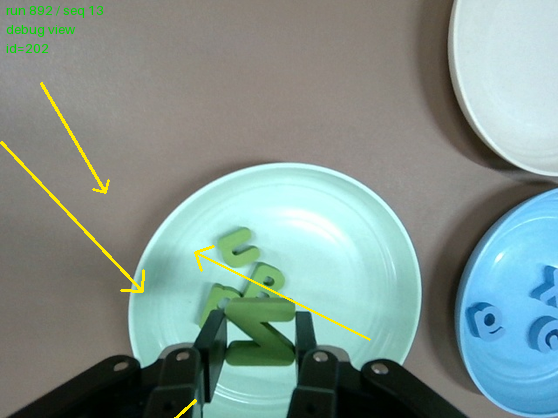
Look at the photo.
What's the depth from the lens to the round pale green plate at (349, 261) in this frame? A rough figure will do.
25 cm
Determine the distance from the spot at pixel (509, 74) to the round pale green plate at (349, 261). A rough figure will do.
19 cm
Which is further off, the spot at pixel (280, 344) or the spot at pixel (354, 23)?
The spot at pixel (354, 23)
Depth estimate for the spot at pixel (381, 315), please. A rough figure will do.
25 cm
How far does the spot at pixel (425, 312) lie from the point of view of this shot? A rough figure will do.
28 cm
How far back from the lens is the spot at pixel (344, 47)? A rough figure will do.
24 cm
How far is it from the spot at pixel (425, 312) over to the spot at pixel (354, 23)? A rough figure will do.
23 cm
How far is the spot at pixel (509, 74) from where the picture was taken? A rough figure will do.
26 cm
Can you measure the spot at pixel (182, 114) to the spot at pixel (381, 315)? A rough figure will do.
20 cm
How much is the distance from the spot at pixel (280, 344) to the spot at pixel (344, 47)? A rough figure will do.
20 cm
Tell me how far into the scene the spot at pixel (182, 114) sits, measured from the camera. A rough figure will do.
22 cm
